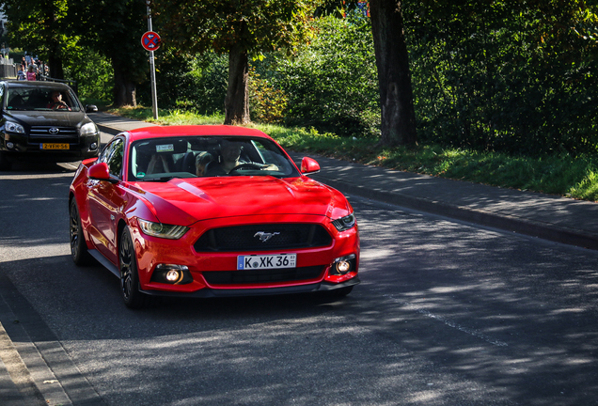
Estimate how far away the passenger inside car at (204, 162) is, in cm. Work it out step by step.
Opposite edges: (210, 153), (196, 175)
True span ≈ 24.5 cm
Apparent span = sqrt((210 - 196)^2 + (175 - 153)^2) = 26 px
Focal length ≈ 750 px
Depth = focal length * true span / apparent span = 750 * 24.5 / 26 = 706.7 cm
